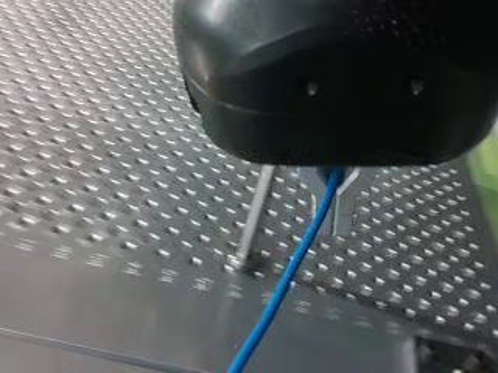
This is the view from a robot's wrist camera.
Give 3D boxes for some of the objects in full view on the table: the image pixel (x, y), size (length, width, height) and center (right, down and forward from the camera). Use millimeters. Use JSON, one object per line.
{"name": "silver metal rod", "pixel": [266, 173], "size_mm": [9, 5, 76], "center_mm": [1, 21, 272]}

